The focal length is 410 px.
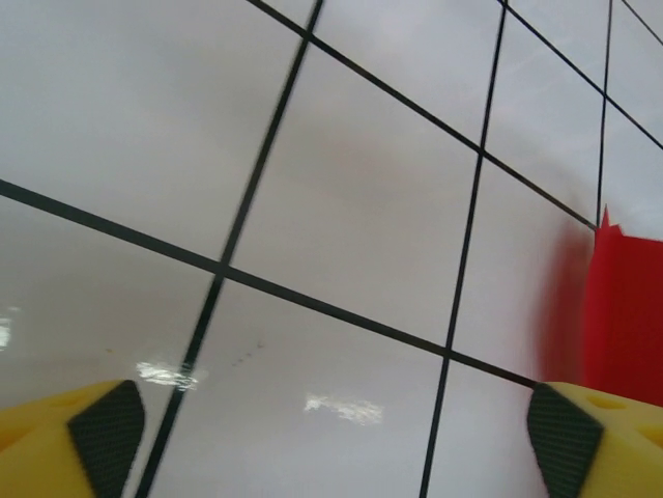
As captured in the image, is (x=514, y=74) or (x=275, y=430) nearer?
(x=275, y=430)

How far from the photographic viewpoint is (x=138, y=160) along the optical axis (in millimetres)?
124

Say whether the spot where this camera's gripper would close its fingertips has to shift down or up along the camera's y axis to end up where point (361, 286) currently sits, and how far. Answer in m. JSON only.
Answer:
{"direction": "up", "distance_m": 0.021}

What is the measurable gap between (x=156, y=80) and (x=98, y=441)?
0.348 feet

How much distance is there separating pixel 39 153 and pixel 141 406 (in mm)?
75

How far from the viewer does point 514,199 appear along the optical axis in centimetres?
20.8

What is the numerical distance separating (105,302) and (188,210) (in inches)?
1.42

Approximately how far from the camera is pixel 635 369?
0.661 ft

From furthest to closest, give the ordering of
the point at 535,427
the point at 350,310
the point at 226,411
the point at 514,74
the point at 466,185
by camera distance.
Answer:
the point at 514,74 → the point at 466,185 → the point at 350,310 → the point at 226,411 → the point at 535,427

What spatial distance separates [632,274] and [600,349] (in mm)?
43

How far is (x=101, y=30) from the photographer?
12.5cm

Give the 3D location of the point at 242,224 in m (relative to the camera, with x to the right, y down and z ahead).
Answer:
(-0.029, -0.009, 0.137)

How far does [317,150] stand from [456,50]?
105 millimetres

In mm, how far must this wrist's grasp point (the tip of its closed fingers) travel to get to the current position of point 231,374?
47

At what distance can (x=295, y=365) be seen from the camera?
0.138m

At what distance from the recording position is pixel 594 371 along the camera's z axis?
0.690 ft

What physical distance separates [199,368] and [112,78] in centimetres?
9.2

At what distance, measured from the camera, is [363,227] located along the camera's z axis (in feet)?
0.525

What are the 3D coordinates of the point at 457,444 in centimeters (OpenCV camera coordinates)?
(5.2, 7.9, 16.6)

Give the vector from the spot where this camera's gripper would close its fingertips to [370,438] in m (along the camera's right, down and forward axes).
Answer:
(0.013, 0.033, 0.054)

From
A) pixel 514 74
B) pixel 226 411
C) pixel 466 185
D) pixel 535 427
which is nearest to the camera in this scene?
pixel 535 427

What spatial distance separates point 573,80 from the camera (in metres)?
0.255

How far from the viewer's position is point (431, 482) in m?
0.157

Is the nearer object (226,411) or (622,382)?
(226,411)

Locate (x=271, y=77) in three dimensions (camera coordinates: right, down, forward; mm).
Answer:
(-21, -64, 151)

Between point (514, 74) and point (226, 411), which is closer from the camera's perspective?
point (226, 411)

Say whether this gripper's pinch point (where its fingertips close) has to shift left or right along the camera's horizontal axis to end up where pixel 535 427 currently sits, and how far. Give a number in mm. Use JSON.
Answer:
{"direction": "right", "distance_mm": 45}
